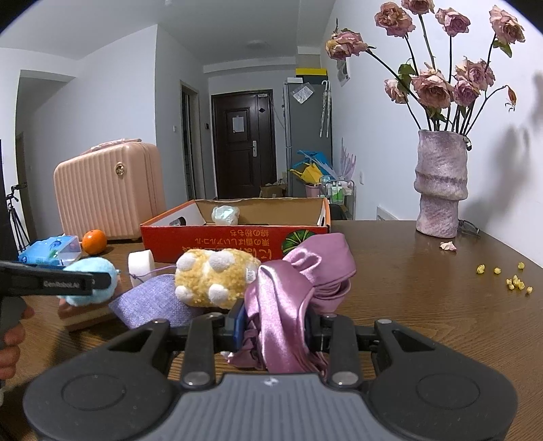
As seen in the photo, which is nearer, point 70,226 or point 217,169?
point 70,226

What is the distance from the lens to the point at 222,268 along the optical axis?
8.36 inches

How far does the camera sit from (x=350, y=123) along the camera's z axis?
1.945 m

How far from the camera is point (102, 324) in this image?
0.256 m

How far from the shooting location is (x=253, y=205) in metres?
0.589

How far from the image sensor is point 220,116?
169.70 inches

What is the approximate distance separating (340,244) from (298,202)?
16.70 inches

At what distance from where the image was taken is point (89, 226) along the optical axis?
0.523m

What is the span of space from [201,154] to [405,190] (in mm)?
3476

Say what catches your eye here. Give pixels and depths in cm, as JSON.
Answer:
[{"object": "shiny pink satin cloth", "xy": [298, 285], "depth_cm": 11.8}]

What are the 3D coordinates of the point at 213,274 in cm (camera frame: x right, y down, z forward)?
(-5.2, 2.6, 21.8)

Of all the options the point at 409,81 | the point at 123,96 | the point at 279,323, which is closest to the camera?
the point at 279,323

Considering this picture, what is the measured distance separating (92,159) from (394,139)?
4.295 feet

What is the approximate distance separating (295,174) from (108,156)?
8.034 ft

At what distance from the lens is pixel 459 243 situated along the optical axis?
448mm

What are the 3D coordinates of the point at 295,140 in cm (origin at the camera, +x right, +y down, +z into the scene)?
(27.1, -124.7, 282.0)

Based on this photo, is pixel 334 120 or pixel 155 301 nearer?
pixel 155 301

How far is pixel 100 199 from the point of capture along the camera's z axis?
49.8 centimetres
